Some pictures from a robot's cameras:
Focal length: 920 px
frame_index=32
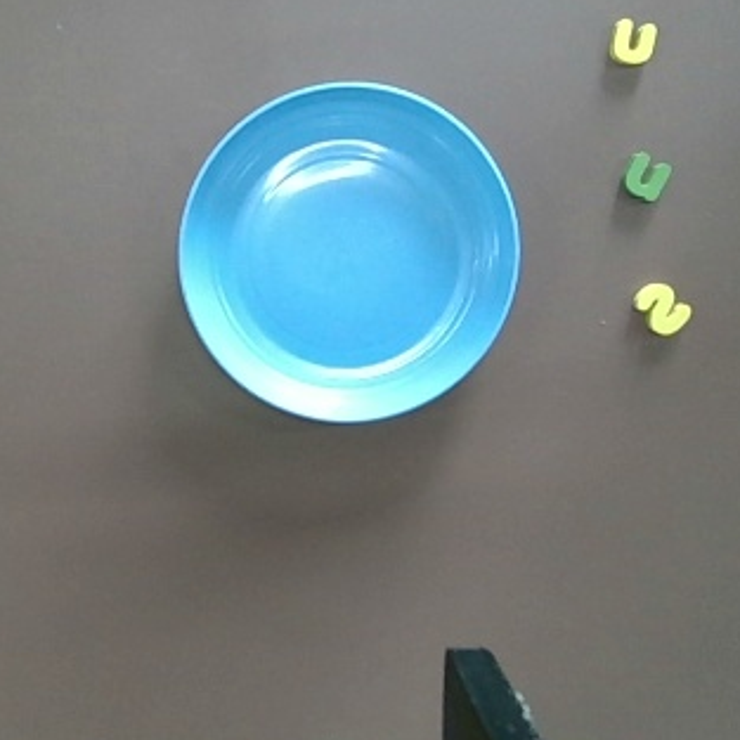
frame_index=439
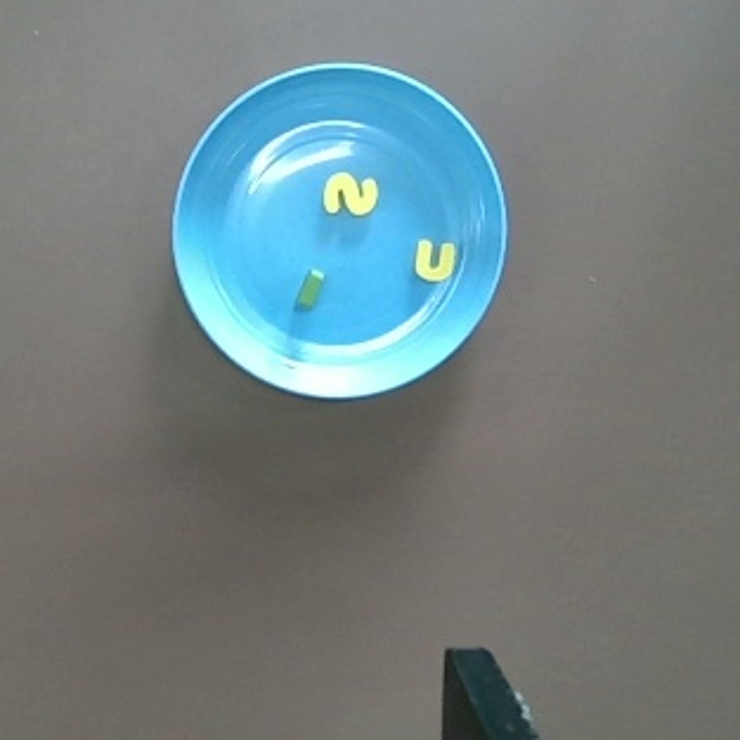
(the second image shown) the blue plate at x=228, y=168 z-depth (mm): 546
